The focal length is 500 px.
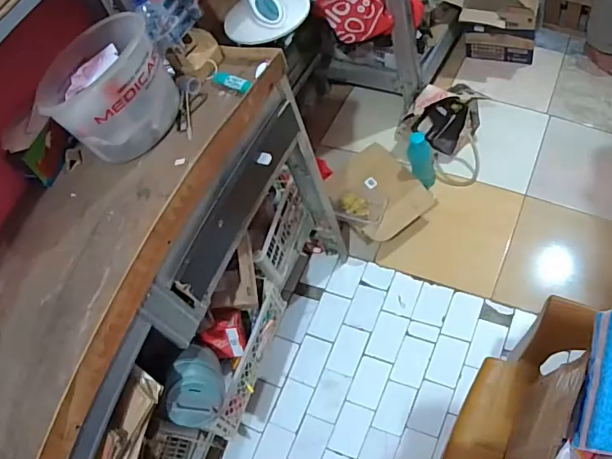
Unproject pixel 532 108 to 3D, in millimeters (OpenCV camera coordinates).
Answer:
(804, -467, 1672)

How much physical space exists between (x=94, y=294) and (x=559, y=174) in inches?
56.54

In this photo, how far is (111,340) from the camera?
75.7 centimetres

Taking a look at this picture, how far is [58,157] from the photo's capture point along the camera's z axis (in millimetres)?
1034

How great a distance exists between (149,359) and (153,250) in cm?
24.5

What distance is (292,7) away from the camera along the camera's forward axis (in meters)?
1.313

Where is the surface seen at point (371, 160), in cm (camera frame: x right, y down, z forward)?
(21.1, -22.9, 165.5)

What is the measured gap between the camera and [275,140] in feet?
3.437

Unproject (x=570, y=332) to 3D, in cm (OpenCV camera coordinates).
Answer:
(42.7, 16.2, 72.2)

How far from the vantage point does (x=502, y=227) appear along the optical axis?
1.526 m

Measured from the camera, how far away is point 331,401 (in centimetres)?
137.7

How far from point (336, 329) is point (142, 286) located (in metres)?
0.792

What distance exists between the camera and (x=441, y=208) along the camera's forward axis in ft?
5.256

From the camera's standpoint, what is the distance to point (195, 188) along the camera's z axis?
88.2cm

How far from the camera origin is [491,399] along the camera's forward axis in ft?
2.886
